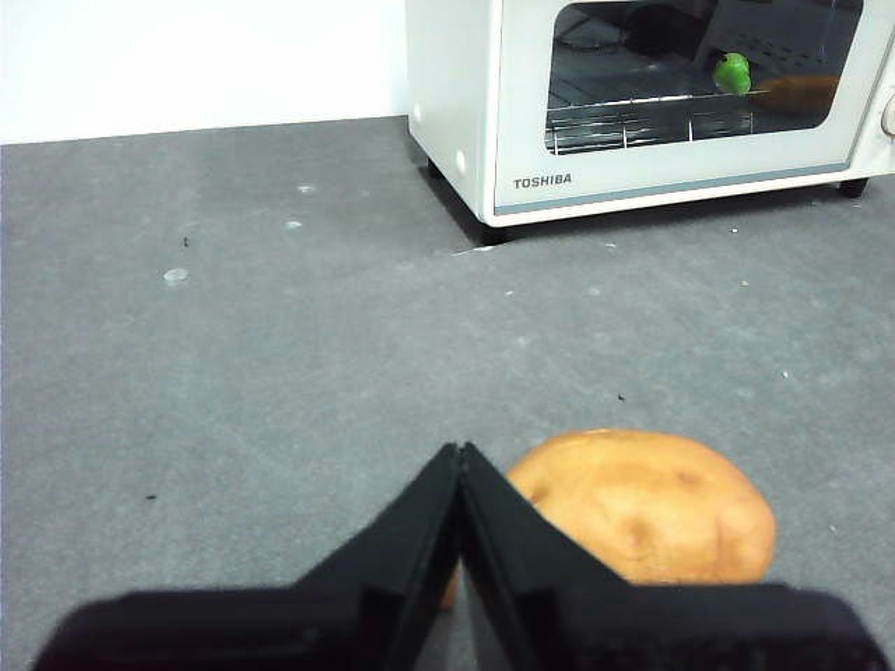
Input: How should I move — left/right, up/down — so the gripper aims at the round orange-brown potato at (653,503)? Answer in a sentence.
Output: For a straight-on approach to the round orange-brown potato at (653,503), shift the end effector 5.6 cm to the right and 3.9 cm down.
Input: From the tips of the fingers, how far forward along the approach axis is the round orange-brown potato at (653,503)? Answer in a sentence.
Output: Counting only the direction the gripper points, the round orange-brown potato at (653,503) is ahead of the jaw tips by 5.1 cm.
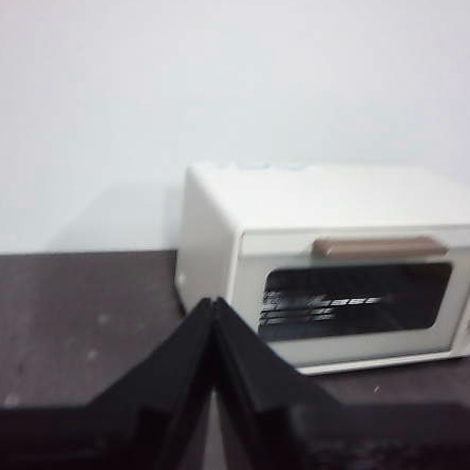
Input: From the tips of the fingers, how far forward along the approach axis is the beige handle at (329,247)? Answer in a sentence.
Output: Counting only the direction the gripper points, the beige handle is ahead of the jaw tips by 30.2 cm.
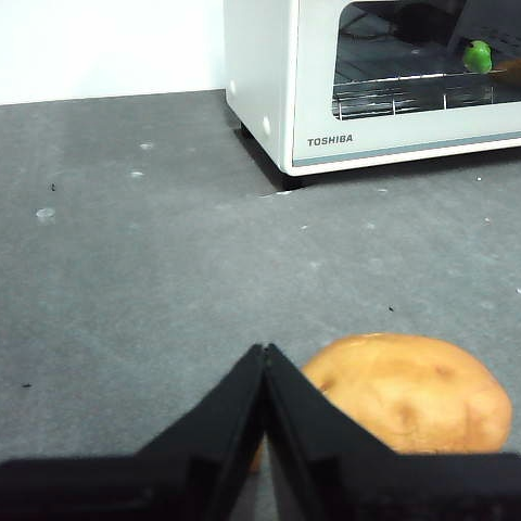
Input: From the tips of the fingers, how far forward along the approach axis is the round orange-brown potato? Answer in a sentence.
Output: Counting only the direction the gripper points, the round orange-brown potato is ahead of the jaw tips by 5.1 cm.
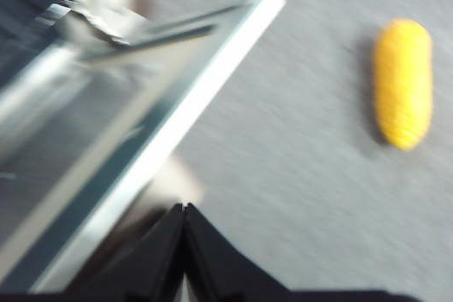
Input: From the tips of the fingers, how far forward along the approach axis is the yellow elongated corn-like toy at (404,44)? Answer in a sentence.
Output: Counting only the direction the gripper points, the yellow elongated corn-like toy is ahead of the jaw tips by 26.0 cm.
